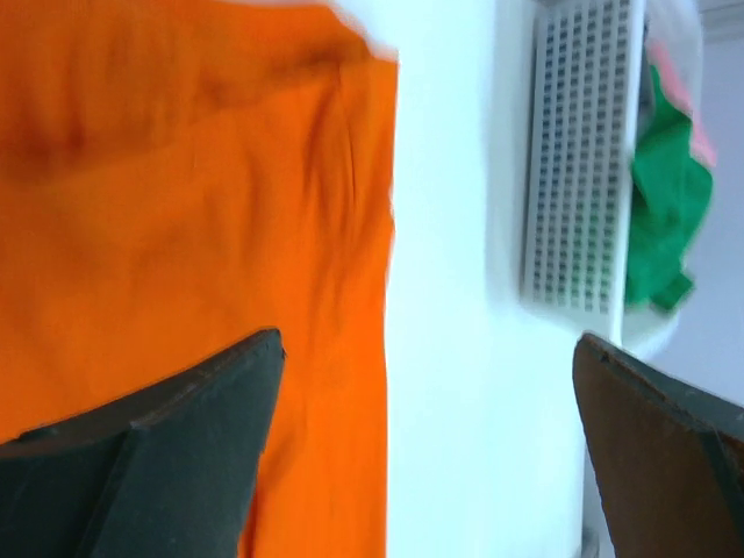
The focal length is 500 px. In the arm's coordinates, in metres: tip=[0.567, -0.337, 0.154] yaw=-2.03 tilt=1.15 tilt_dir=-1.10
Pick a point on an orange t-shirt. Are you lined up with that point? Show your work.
Orange t-shirt: at (158, 133)
Going straight down, the gripper lands at: (193, 312)
Error right in the image ≈ -0.017 m
Error up in the image ≈ 0.075 m
Image right, in the arm's axes = (cos(yaw), sin(yaw)) = (cos(-2.03), sin(-2.03)) = (-0.443, -0.896)
Image up, in the arm's axes = (-sin(yaw), cos(yaw)) = (0.896, -0.443)
Move = error right × image right + error up × image up = -0.017 × (-0.443, -0.896) + 0.075 × (0.896, -0.443) = (0.075, -0.018) m
Target = tip + move = (0.567, -0.337) + (0.075, -0.018) = (0.642, -0.355) m
Distance to move = √(0.075² + (-0.018)²) = 0.077 m
Lined up (within 0.02 m)? 0.077 ≥ 0.02, so no
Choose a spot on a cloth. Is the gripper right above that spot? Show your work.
Cloth: at (675, 154)
Going straight down, the gripper lands at: (193, 312)
Error right in the image ≈ 0.340 m
Error up in the image ≈ 0.110 m
Image right, in the arm's axes = (cos(yaw), sin(yaw)) = (cos(-2.03), sin(-2.03)) = (-0.443, -0.896)
Image up, in the arm's axes = (-sin(yaw), cos(yaw)) = (0.896, -0.443)
Move = error right × image right + error up × image up = 0.340 × (-0.443, -0.896) + 0.110 × (0.896, -0.443) = (-0.052, -0.353) m
Target = tip + move = (0.567, -0.337) + (-0.052, -0.353) = (0.515, -0.690) m
Distance to move = √((-0.052)² + (-0.353)²) = 0.357 m
Lined up (within 0.02 m)? 0.357 ≥ 0.02, so no
